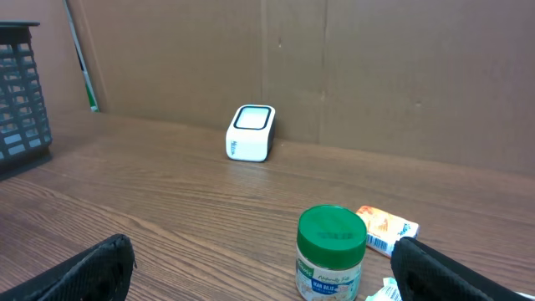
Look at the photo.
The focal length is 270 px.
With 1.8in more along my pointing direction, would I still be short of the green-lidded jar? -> yes
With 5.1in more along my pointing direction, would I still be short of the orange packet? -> yes
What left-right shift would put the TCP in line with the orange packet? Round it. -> right 6in
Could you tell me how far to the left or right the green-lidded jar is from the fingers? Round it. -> right 2in
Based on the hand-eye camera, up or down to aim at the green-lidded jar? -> down
